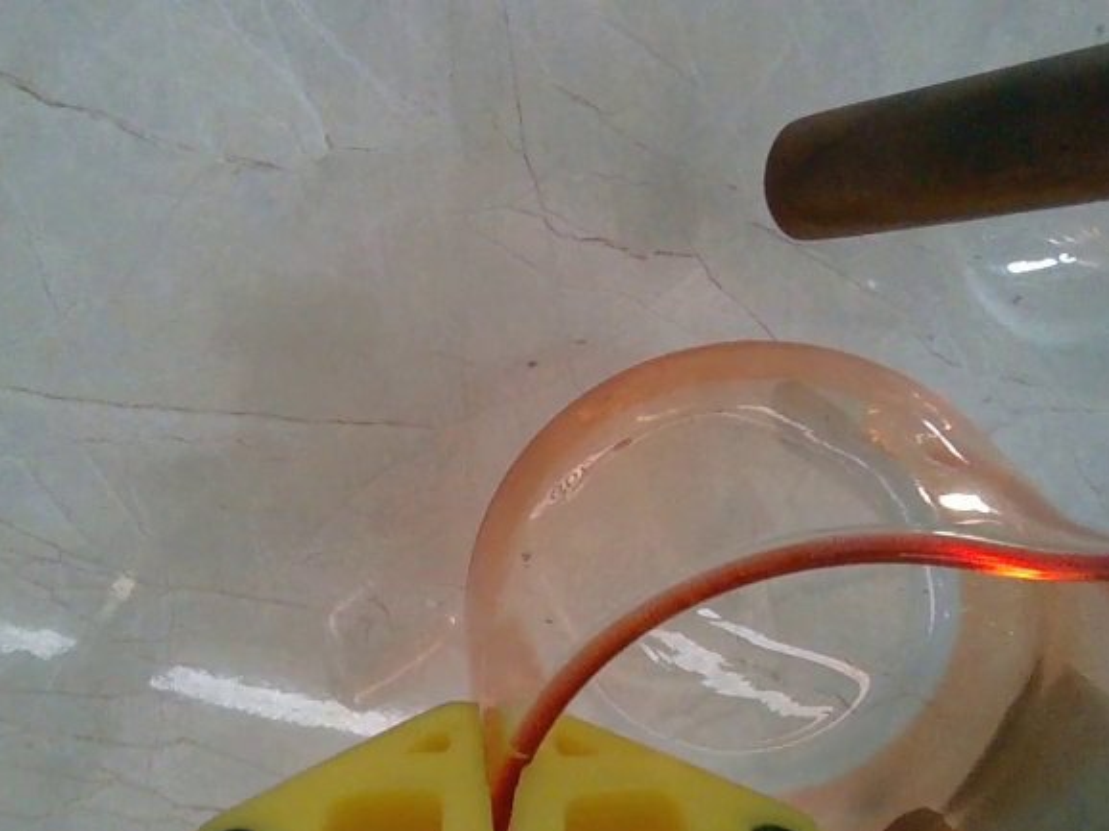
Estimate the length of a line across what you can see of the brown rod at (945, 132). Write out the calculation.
Actual size ~ 2.1 cm
Edges: (936, 86), (963, 220)
Size in the image = sqrt((963 - 936)**2 + (220 - 86)**2) = 137 px
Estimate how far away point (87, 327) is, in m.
0.14
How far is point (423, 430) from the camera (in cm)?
16.0
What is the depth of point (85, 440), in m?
0.14
